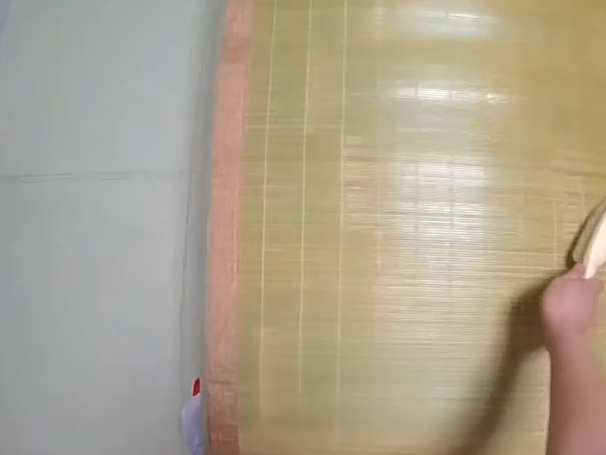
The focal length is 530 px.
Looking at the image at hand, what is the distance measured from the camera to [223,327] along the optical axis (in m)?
0.683

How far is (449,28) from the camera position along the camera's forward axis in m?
0.693

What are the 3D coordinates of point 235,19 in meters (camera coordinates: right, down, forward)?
(-0.103, -0.312, 0.735)

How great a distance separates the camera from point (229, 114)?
28.50 inches

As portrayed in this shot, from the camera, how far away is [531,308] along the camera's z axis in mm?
663

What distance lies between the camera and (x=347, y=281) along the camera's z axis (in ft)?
2.253

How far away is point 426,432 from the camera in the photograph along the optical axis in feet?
2.144

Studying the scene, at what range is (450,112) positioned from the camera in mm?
695

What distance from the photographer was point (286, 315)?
2.256ft

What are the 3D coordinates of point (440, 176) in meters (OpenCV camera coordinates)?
(0.184, -0.071, 0.693)

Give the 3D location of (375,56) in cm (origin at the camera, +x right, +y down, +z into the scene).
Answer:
(9.9, -24.4, 71.1)

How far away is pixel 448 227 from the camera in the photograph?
2.253 ft
